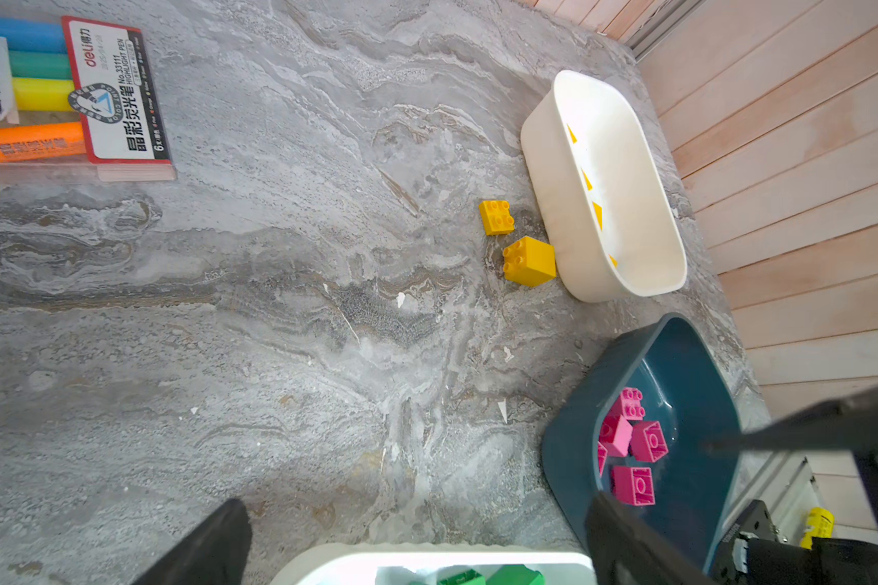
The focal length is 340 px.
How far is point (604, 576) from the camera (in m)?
0.09
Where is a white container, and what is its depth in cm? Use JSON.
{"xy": [585, 112], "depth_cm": 43.9}
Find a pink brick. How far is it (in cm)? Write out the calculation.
Pixel: (630, 479)
Opposite edges: (612, 485), (653, 485)
Apparent size = 653 - 612 = 41 px
Real size ≈ 4.2 cm
Depth = focal length * real size / apparent size = 340 * 4.2 / 41 = 34.8 cm
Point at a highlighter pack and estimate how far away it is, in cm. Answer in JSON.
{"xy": [45, 95], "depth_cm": 19.3}
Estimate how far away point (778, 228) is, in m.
0.58
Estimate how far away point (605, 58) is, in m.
0.59
